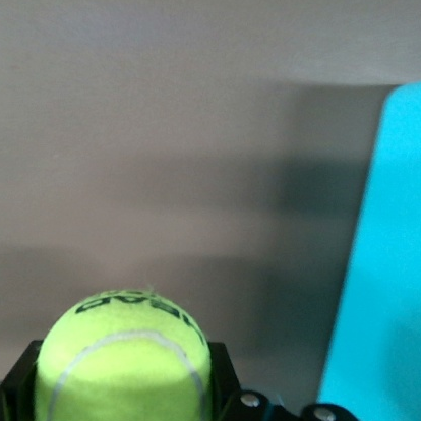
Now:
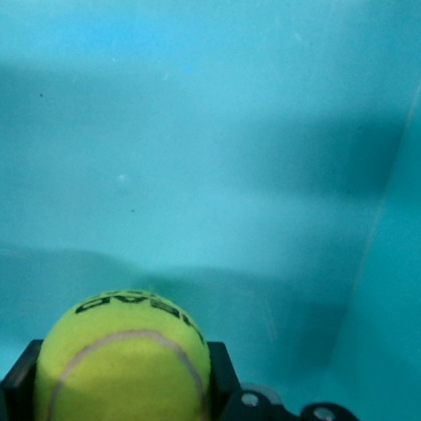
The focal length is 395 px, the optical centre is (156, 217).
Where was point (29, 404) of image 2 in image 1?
on the gripper
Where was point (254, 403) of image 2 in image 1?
on the gripper
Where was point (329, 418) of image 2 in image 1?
on the gripper
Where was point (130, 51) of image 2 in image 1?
out of view
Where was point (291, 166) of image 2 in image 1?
out of view
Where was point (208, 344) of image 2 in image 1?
on the gripper
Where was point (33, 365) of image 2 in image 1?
on the gripper
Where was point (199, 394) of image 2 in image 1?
moved
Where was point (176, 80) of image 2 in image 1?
out of view
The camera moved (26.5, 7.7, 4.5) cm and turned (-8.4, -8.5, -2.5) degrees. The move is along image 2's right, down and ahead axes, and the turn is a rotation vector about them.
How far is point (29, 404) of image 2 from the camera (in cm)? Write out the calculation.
Match in image 1: it moves with the camera, so can't triangulate
Depth by eye ≈ 13.0 cm
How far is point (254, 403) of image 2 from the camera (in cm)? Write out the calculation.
Match in image 1: it moves with the camera, so can't triangulate
Depth by eye ≈ 11.1 cm
